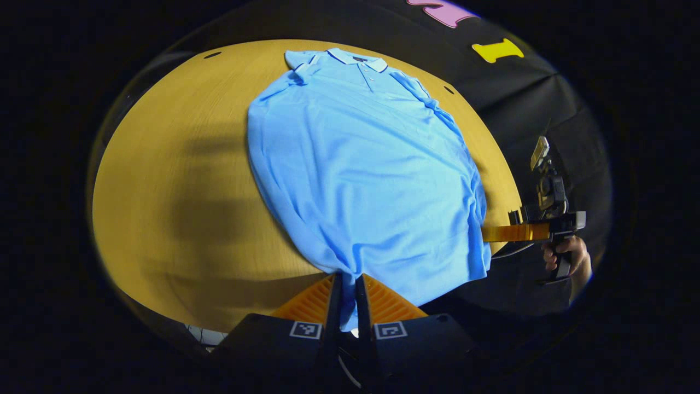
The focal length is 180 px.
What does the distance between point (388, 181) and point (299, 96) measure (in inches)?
6.94

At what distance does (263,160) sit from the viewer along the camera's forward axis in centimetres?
14.6

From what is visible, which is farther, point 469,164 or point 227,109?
point 469,164

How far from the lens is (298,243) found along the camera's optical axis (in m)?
0.134

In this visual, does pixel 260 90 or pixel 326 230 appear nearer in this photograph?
pixel 326 230

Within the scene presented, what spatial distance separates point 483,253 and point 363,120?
281 millimetres

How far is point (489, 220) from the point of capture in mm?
266

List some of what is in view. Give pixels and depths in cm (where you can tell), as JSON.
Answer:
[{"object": "light blue polo shirt", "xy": [361, 163], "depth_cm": 18.6}, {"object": "round wooden table", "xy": [175, 180]}]

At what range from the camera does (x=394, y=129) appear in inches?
8.81

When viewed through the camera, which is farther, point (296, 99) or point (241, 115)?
point (296, 99)

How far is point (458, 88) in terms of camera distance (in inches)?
21.85

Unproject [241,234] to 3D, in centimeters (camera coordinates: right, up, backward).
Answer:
(-9.1, -3.2, -12.5)

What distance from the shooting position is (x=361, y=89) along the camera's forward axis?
0.244 metres

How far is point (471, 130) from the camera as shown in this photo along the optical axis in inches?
15.35

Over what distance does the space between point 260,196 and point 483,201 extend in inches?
13.45

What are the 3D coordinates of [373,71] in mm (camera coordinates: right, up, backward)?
(52, 333, -293)

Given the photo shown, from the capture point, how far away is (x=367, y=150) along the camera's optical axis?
195 mm

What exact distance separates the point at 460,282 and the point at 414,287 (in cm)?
9.1
